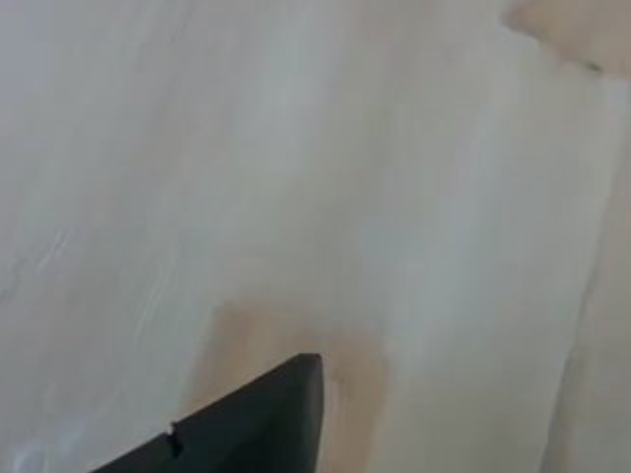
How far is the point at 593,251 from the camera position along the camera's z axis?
0.516 feet

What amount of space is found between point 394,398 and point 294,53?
8.8 centimetres

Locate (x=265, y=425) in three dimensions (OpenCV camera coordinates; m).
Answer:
(-0.006, 0.024, 0.079)

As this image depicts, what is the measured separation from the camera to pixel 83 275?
5.79 inches

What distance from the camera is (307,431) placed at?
95 mm

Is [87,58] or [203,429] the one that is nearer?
[203,429]

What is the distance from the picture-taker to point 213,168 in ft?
0.502

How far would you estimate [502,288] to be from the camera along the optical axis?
0.154 m

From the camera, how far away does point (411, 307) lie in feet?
0.497

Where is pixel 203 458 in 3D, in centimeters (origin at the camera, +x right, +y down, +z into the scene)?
(-1.2, 2.4, 6.9)

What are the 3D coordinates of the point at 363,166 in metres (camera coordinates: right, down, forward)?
(0.012, -0.017, 0.156)

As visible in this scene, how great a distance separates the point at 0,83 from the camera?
152 mm

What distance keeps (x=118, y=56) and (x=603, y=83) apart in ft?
0.407

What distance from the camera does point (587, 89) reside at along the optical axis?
164 millimetres

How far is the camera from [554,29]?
166mm

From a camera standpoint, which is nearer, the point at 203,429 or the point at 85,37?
the point at 203,429

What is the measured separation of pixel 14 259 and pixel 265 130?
0.061m

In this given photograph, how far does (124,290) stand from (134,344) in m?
0.012

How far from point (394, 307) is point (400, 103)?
0.170 feet

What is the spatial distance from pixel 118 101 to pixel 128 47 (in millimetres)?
13
